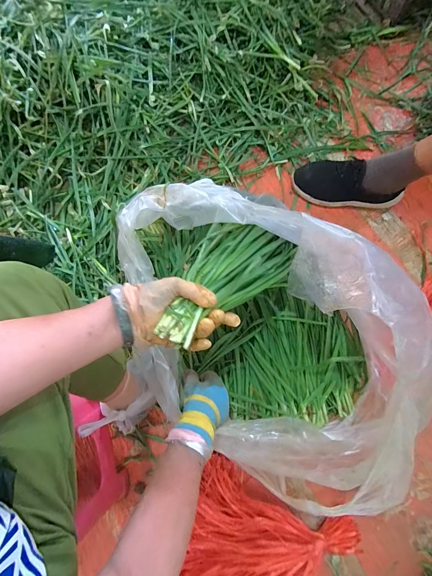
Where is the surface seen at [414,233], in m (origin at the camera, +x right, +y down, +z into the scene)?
(0.475, -0.129, 0.688)

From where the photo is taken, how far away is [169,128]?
75.0 cm

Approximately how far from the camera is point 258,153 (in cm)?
74.2

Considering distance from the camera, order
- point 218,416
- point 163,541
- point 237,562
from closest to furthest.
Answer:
1. point 163,541
2. point 218,416
3. point 237,562

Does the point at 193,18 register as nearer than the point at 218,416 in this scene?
No

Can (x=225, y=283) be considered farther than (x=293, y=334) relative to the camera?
No

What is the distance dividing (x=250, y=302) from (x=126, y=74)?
676 mm

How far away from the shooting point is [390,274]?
0.340m

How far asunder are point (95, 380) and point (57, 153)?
61.1cm

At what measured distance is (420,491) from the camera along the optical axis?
593 millimetres

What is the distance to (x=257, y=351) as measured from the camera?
551 mm

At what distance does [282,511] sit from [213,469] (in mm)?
159

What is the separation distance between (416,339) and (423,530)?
535 millimetres

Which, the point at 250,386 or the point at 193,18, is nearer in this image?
the point at 250,386

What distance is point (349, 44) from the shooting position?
785 mm

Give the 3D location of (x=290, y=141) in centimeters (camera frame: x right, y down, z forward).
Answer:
(19.3, -37.5, 74.2)

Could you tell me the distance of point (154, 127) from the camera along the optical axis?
745 mm

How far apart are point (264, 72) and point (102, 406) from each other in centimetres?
87.0

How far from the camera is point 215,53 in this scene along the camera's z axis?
72.6cm

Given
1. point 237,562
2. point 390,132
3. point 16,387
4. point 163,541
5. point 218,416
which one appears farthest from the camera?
point 390,132

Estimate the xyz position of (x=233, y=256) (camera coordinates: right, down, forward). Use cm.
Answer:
(2.4, -4.3, 39.4)

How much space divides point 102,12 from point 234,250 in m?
0.865

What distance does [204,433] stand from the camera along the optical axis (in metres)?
0.404
